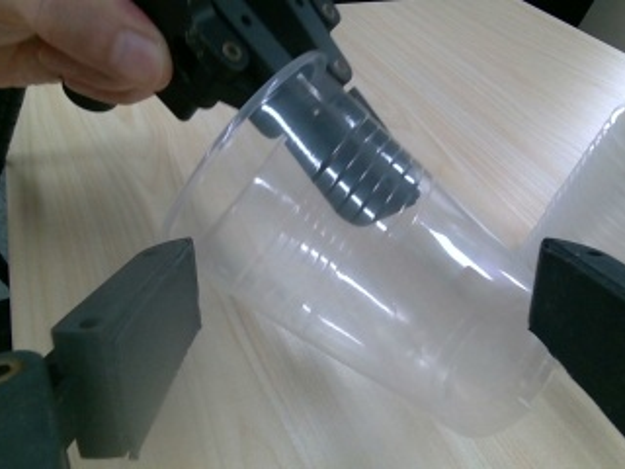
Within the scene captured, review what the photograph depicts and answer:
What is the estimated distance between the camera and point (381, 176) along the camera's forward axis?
12.0 cm

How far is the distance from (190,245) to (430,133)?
250 millimetres

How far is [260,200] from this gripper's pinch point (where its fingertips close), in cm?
3.2

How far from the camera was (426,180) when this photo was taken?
0.132m

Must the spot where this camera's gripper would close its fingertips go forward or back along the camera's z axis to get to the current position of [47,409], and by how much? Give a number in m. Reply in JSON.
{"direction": "back", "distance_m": 0.056}

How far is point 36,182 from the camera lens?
23.8cm

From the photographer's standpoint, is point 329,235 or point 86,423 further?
point 329,235

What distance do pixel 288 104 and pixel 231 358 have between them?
4.37 inches

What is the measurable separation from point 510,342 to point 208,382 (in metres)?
0.113

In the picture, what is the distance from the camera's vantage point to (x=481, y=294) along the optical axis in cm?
12.6

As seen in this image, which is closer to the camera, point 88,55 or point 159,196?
point 88,55

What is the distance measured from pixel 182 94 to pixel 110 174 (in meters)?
0.146

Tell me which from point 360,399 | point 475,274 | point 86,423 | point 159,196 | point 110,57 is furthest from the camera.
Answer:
point 159,196

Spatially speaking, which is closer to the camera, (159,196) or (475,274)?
(475,274)

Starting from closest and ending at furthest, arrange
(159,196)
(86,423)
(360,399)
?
(86,423)
(360,399)
(159,196)

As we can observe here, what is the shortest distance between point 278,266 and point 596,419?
0.501 ft

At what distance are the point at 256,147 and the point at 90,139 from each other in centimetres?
20.5

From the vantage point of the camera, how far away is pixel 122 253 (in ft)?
0.692

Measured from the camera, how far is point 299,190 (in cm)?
11.4

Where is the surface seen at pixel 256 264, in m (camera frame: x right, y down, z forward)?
(-0.015, 0.008, 0.118)

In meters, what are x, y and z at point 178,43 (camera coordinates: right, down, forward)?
(-0.035, -0.050, 0.112)

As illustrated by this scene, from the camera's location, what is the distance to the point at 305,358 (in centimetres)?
17.9

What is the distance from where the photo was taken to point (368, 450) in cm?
15.5

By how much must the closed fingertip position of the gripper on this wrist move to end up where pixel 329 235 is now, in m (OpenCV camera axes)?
(-0.008, -0.008, 0.006)

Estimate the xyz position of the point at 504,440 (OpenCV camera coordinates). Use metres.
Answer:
(0.075, 0.080, 0.161)

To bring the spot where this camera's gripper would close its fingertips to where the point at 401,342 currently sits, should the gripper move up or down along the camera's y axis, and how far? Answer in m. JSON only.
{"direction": "down", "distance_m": 0.024}

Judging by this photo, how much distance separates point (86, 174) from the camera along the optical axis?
246 mm
